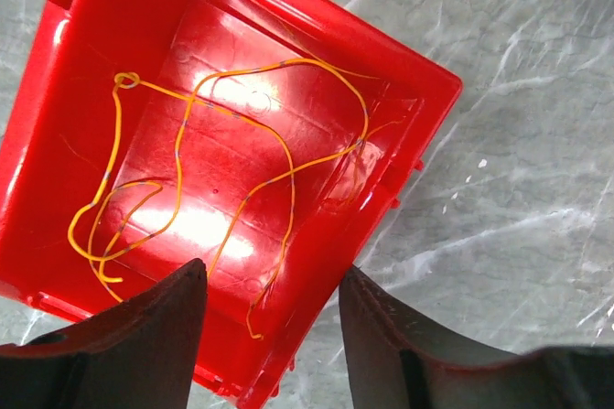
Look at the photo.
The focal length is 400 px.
1. Estimate the camera's range to the small knot located at x=126, y=75. Tell me briefly.
About 164 millimeters.
2. Compute the lateral displacement of the small knot located at x=126, y=75 from the center of the fingertips. Tell me briefly.
Approximately 62 millimeters left.
